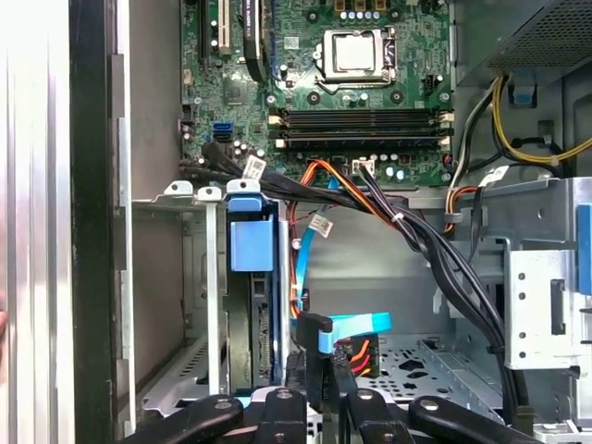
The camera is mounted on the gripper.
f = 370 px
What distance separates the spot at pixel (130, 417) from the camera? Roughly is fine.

18 centimetres.

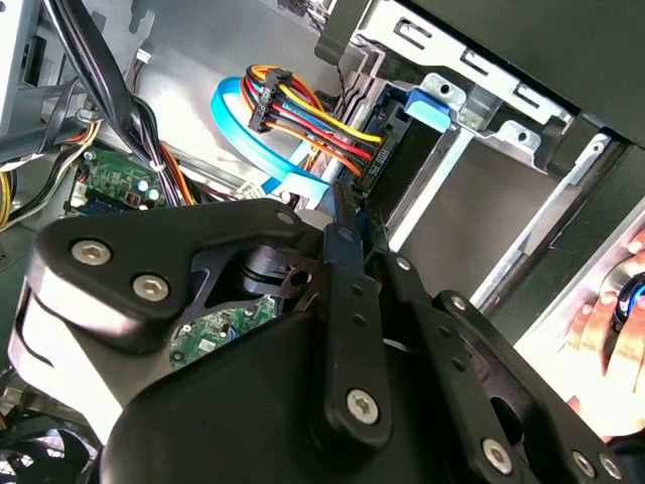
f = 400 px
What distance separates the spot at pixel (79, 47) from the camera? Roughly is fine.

17 centimetres.

